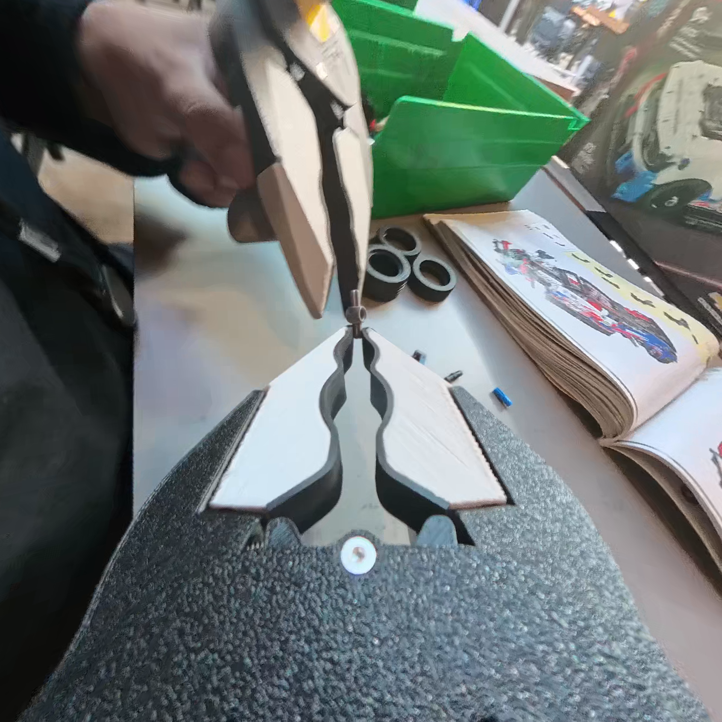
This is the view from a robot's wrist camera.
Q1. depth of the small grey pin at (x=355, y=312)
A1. 147 millimetres, roughly.

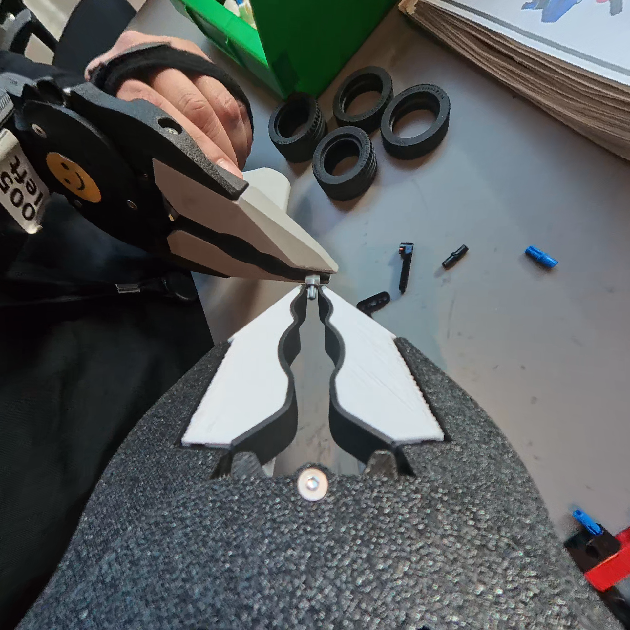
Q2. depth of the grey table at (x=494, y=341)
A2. 151 millimetres, roughly.

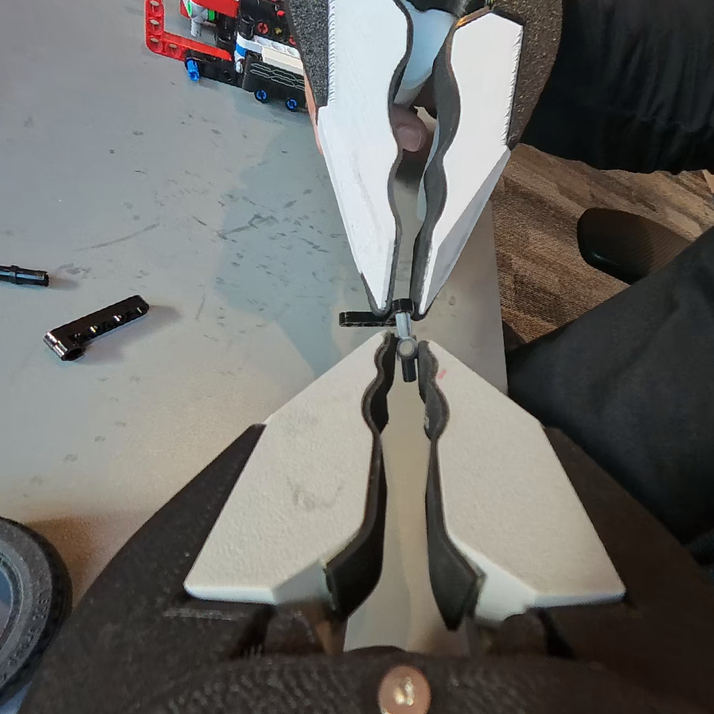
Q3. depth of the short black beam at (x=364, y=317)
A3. 156 millimetres, roughly.

